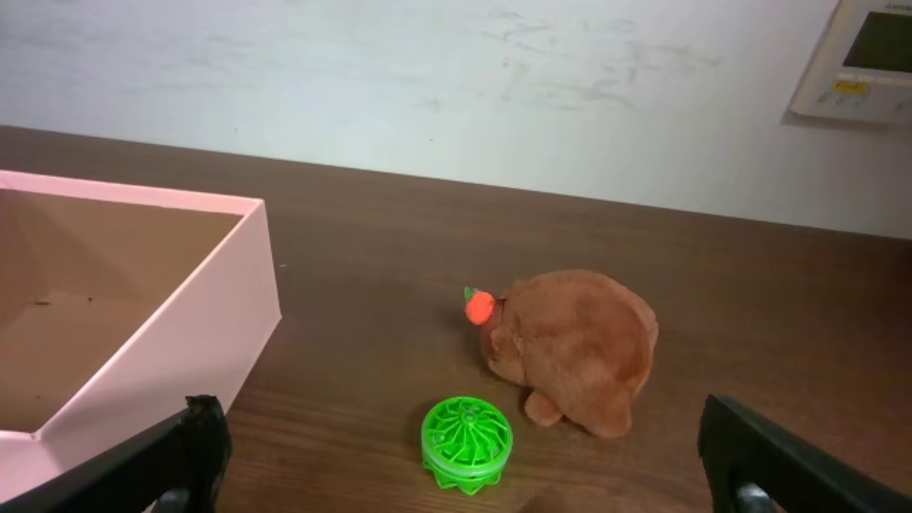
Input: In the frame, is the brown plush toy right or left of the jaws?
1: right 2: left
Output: 1
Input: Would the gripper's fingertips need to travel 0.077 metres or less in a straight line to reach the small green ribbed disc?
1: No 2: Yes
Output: 1
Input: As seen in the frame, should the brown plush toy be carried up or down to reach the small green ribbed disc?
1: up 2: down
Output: 2
